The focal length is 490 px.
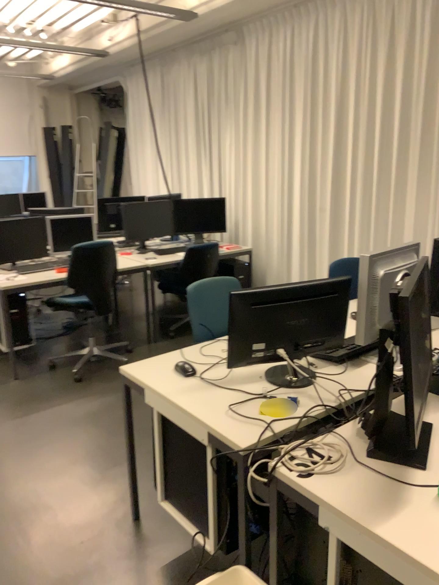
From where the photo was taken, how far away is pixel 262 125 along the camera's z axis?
472 cm

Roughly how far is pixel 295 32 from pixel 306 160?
1.10 meters

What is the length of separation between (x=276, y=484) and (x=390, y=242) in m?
2.90

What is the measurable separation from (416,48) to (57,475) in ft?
11.9

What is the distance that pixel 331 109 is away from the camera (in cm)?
412

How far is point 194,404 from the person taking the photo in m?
1.71

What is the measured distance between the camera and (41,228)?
457 cm

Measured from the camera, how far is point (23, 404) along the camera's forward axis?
328cm

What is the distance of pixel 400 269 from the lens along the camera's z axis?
1.81 m

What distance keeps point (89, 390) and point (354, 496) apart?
261 cm

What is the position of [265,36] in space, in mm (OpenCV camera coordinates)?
(434, -2320, 4547)

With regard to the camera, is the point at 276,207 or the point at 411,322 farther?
the point at 276,207

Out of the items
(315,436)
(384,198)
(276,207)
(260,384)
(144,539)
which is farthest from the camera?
(276,207)

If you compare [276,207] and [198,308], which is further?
[276,207]

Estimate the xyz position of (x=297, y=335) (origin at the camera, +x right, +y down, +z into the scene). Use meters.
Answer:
(0.30, 0.19, 1.85)

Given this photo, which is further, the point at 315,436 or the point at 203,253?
the point at 203,253

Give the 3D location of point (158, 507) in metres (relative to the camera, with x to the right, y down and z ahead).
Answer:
(-0.28, 1.01, 2.24)

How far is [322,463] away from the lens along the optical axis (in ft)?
4.39

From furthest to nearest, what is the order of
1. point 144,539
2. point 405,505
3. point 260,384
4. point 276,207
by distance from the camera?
point 276,207
point 144,539
point 260,384
point 405,505

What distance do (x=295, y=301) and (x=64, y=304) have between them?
260 cm

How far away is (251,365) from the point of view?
1.94m

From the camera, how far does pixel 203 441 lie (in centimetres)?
156

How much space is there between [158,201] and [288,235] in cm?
137
